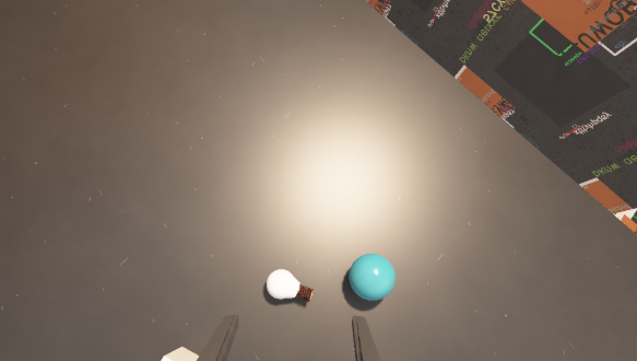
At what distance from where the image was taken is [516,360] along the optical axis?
386mm

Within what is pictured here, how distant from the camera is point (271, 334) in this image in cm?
37.1

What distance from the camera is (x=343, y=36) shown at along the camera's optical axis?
0.469 m

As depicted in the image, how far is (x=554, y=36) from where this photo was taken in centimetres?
57.5

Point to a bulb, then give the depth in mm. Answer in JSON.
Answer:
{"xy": [286, 286], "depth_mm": 360}

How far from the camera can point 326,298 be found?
385 mm

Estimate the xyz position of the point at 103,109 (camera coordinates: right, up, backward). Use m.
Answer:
(-0.223, 0.073, -0.416)

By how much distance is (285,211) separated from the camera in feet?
1.328

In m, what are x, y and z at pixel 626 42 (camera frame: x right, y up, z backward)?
(0.391, 0.175, -0.511)

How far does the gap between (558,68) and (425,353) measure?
47.9 cm

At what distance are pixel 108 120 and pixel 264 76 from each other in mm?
169

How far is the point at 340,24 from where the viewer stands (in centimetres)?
47.3

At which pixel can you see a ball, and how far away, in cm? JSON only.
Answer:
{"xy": [372, 277], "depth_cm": 35.3}

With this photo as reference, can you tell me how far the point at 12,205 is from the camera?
381 millimetres
